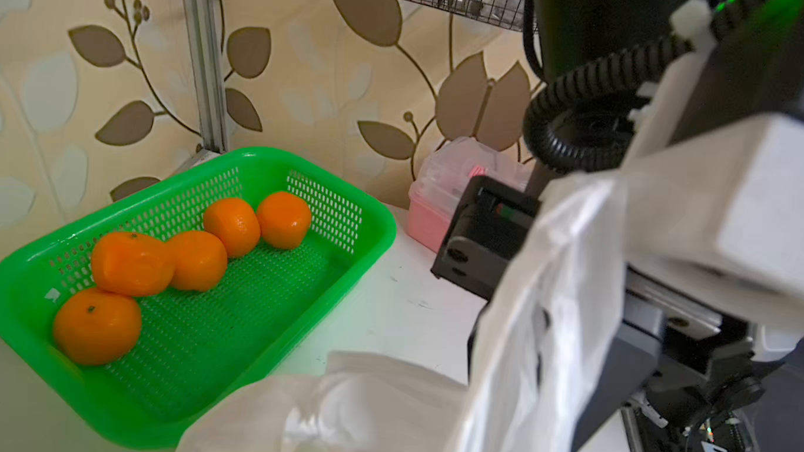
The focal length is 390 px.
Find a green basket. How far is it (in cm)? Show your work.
Position in the image: (215, 340)
Edges: (48, 384), (325, 170)
Size in pixels = √((325 − 48)² + (384 − 170)²) = 350 px
Real size ≈ 37.1 cm
Distance = focal length × real size / size in pixels = 390 × 37.1 / 350 = 41.3 cm
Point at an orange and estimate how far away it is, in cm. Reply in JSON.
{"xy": [97, 325], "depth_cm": 38.4}
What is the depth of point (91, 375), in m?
0.393
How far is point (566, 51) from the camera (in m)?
0.153
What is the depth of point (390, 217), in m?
0.513
